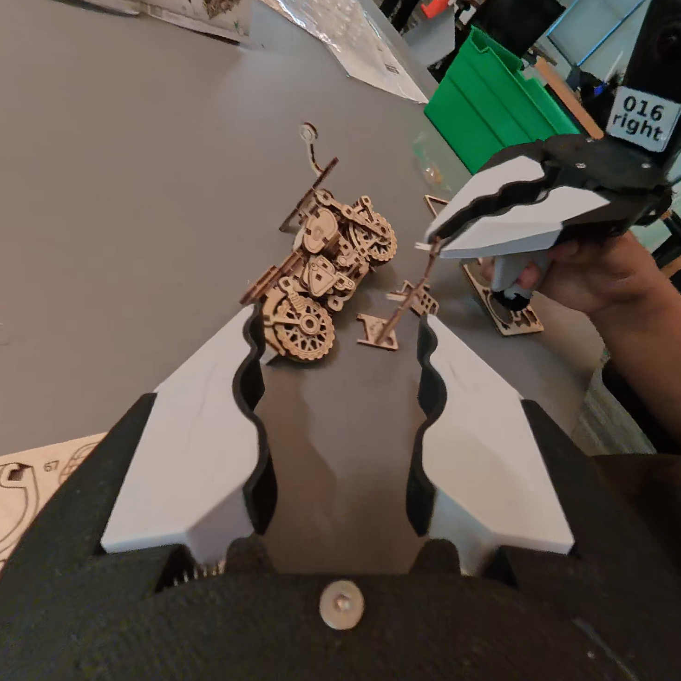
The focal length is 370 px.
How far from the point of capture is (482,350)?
0.305 metres

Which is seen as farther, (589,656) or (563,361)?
(563,361)

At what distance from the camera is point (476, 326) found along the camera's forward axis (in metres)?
0.318

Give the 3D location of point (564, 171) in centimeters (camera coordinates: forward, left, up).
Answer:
(23.3, -14.0, 10.4)

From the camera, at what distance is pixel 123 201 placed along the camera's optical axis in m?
0.187

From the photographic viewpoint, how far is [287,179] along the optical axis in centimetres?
27.1

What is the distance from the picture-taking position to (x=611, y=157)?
233 millimetres

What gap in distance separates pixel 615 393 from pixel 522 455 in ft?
1.282

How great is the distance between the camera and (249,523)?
0.070m

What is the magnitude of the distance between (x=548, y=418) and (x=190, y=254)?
0.175 m

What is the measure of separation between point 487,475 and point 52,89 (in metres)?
0.263

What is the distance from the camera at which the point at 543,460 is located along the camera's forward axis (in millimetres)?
74

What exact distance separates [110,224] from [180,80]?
14.7cm

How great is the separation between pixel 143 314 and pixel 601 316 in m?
0.324

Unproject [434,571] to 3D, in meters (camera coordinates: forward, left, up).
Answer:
(0.056, -0.015, -0.036)

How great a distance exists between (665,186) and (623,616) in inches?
10.39

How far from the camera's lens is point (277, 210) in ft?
0.815

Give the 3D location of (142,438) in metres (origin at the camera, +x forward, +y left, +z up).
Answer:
(0.080, 0.042, -0.021)

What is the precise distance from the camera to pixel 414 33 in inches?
110.14

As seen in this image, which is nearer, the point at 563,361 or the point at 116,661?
the point at 116,661
